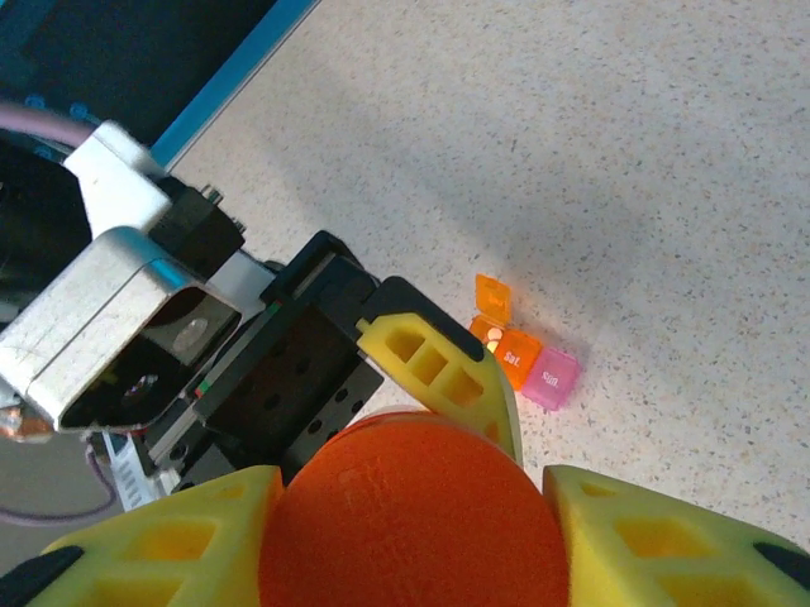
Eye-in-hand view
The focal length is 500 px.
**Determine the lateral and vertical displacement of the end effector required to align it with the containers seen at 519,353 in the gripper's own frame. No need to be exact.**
Move the gripper 8 cm right and 11 cm down.

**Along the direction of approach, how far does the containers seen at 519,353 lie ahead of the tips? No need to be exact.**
Roughly 24 cm.

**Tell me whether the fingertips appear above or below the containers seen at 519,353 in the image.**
In the image, the fingertips are below the containers seen at 519,353.

